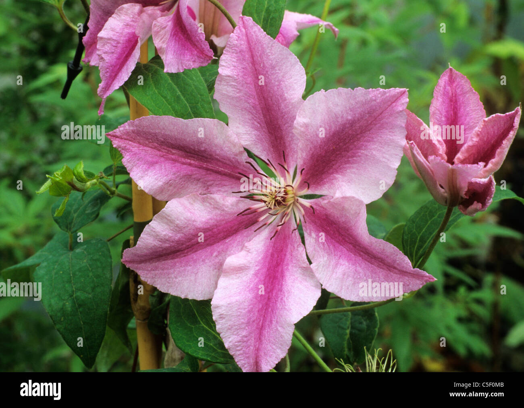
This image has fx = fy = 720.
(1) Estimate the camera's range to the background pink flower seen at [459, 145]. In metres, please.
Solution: 0.333 metres
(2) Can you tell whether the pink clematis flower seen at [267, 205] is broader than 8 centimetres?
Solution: yes
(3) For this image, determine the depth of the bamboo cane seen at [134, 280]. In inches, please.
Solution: 15.1 inches
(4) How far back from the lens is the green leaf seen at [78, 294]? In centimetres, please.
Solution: 35.7 centimetres
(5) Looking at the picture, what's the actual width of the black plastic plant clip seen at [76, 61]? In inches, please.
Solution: 0.3 inches
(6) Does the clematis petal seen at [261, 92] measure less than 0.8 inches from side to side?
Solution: no
